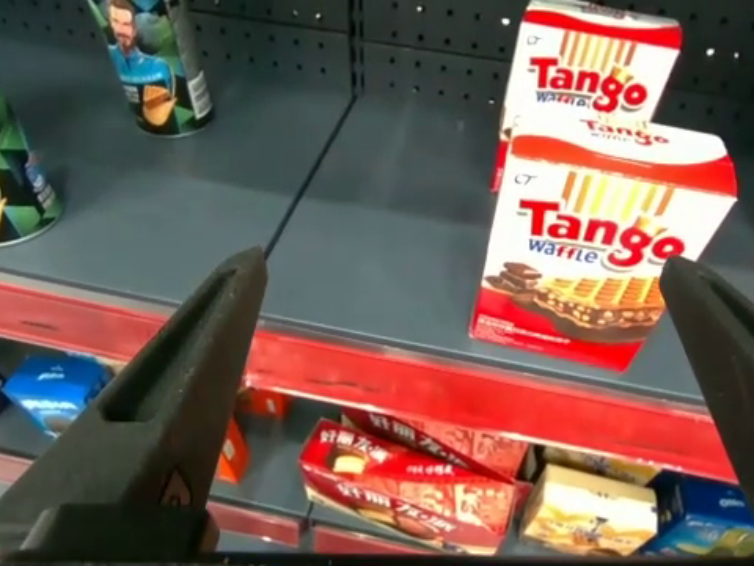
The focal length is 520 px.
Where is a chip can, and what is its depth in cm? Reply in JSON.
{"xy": [145, 25], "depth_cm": 37.9}
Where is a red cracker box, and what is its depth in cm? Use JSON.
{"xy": [410, 492], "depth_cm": 58.4}
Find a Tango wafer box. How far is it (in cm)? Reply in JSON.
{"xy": [619, 187], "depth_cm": 22.7}
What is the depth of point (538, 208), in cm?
24.4
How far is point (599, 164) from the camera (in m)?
0.23
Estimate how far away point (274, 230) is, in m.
0.39
